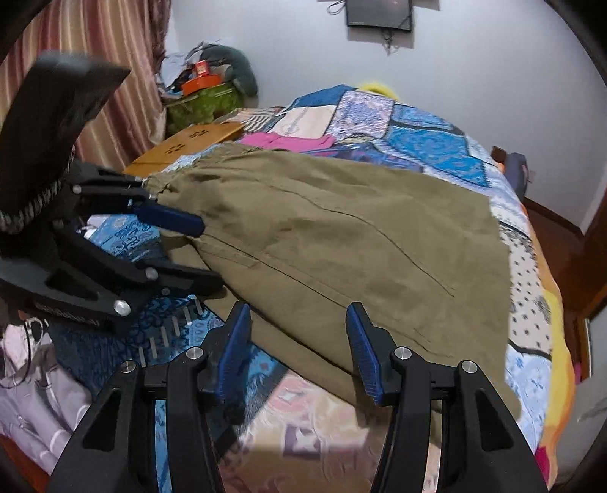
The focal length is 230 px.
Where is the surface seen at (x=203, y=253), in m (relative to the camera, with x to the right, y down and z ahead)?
(-0.066, 0.002, 0.157)

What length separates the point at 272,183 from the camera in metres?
0.188

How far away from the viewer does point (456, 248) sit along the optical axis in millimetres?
174

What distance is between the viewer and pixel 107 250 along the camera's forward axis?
0.187 metres

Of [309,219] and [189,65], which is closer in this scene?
[309,219]

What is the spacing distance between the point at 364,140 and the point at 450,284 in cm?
38.8

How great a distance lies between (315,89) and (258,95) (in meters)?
0.468

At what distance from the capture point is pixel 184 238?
174 millimetres

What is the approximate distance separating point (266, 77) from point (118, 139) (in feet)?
3.793

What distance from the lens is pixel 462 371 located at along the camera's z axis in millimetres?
60

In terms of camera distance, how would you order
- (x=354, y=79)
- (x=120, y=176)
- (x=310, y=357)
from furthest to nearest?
(x=354, y=79)
(x=120, y=176)
(x=310, y=357)

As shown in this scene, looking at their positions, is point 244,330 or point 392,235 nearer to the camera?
point 244,330

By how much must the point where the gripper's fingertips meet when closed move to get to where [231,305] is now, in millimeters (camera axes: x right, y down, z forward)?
(-40, -4, 6)

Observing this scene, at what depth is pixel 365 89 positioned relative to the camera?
1200 millimetres

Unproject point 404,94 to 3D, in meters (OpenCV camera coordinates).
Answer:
(0.679, -0.981, 1.115)

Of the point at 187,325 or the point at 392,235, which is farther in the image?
the point at 392,235

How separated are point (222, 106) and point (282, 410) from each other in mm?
1771

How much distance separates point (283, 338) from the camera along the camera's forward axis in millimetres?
121

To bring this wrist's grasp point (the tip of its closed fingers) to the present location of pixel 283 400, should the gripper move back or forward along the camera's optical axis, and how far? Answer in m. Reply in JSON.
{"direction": "back", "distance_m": 0.032}

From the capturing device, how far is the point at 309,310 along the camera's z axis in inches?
4.95

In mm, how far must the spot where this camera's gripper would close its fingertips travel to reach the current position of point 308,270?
28

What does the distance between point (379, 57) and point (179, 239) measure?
5.119ft

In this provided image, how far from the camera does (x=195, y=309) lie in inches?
5.29

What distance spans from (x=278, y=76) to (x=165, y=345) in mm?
1795

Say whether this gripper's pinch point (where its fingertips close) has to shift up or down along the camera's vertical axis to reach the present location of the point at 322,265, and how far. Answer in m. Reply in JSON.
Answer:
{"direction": "up", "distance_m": 0.028}

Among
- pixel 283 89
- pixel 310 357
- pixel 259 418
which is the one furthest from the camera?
pixel 283 89

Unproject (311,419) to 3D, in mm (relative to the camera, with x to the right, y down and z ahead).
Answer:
(7, 80, 90)
